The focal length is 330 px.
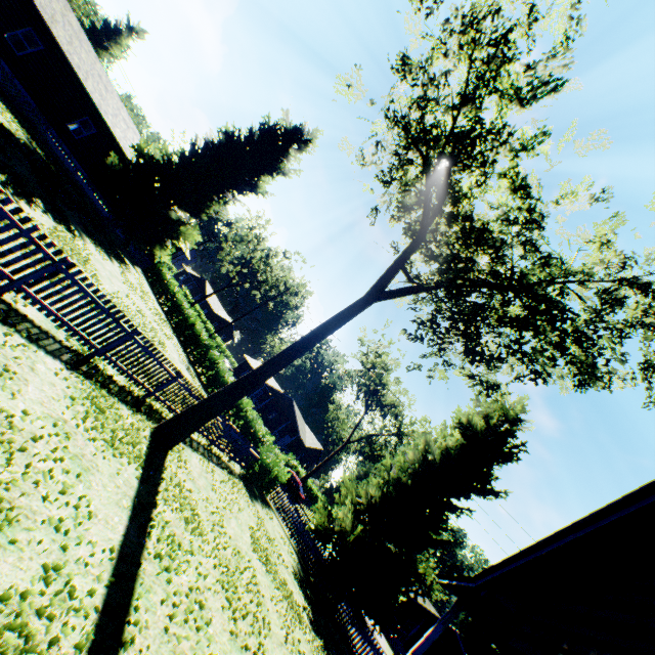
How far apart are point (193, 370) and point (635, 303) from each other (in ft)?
81.6

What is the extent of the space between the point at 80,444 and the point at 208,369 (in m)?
20.4

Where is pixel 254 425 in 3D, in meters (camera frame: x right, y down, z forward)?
(-5.03, 6.72, 22.53)

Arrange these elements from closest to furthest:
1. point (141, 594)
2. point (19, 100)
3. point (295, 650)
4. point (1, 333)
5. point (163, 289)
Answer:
point (141, 594) → point (1, 333) → point (295, 650) → point (19, 100) → point (163, 289)

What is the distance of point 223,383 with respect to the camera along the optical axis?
24.7 m

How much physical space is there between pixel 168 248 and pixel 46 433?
2531 centimetres

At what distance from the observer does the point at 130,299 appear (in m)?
18.5

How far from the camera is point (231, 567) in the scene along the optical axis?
29.2ft

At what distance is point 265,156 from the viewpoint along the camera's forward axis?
29.0 m

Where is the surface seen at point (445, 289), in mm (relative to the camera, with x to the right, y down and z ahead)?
(3866, -1255, 10711)

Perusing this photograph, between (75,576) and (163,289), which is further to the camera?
(163,289)

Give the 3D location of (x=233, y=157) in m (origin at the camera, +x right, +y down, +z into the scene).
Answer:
(-7.83, -14.25, 27.39)

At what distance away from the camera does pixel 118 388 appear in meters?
9.11

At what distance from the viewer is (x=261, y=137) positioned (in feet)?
94.9

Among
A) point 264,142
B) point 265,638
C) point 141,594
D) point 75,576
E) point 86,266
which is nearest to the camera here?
point 75,576

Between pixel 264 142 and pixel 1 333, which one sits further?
pixel 264 142

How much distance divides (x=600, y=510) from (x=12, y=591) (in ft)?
20.9

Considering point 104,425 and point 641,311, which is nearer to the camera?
point 104,425

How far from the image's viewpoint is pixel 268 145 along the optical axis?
28828mm

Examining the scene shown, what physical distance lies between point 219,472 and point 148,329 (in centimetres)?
923

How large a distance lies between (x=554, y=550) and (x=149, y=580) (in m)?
6.14

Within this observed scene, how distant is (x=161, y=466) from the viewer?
334 inches

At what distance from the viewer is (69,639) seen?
3.60 meters
